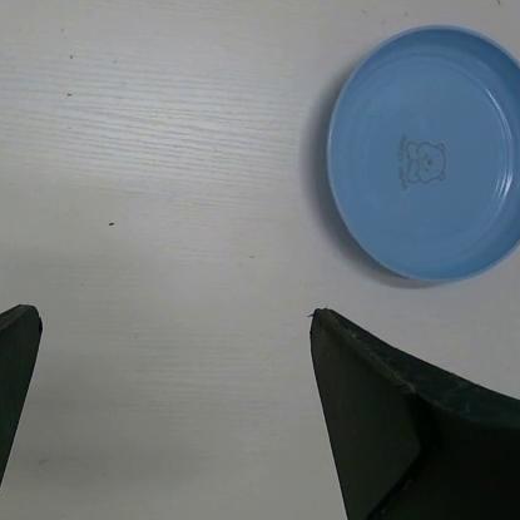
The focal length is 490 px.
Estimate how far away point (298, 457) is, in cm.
39.9
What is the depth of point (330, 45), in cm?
38.4
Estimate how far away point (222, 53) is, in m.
0.368
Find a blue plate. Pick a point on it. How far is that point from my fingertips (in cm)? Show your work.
Where the fingertips would meet: pixel (171, 319), depth ≈ 14.9 cm
Blue plate: pixel (440, 140), depth ≈ 40.2 cm
Forward = object depth − fingertip depth = 40.2 − 14.9 = 25.3 cm
Right of the fingertips ≈ 21.2 cm
Down from the fingertips ≈ -11.8 cm
Straight-line distance = √(forward² + right² + down²) = √(25.3² + 21.2² + (-11.8)²) = 35.1 cm
